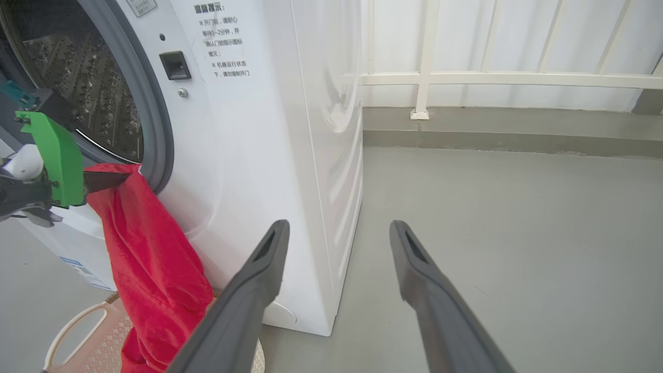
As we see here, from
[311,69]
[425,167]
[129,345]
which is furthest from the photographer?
[425,167]

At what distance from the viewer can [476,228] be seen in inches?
27.11

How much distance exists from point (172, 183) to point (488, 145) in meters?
1.071

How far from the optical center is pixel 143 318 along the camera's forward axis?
37.2 centimetres

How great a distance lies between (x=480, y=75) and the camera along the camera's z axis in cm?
99.9

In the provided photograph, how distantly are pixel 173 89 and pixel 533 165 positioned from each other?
3.494 feet

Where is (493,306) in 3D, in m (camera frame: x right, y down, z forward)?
(0.312, 0.191, 0.502)

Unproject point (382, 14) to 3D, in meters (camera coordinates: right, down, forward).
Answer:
(0.179, -0.734, 0.954)

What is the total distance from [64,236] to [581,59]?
63.93 inches

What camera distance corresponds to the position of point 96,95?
1.852 ft

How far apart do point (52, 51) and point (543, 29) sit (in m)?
1.415

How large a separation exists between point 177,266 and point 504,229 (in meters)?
0.736

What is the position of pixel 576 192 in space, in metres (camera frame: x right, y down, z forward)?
(0.723, -0.048, 0.751)

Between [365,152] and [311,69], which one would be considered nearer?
[311,69]

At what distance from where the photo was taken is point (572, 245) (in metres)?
0.604

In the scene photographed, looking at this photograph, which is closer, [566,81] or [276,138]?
[276,138]

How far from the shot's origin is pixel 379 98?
46.12 inches

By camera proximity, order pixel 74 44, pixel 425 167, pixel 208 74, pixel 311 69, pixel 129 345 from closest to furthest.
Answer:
pixel 208 74, pixel 311 69, pixel 129 345, pixel 74 44, pixel 425 167

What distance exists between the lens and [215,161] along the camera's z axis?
0.282m

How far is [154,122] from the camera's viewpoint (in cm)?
27.0

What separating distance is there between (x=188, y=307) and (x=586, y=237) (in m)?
0.873

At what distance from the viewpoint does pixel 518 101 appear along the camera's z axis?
43.41 inches

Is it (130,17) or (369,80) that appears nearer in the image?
(130,17)
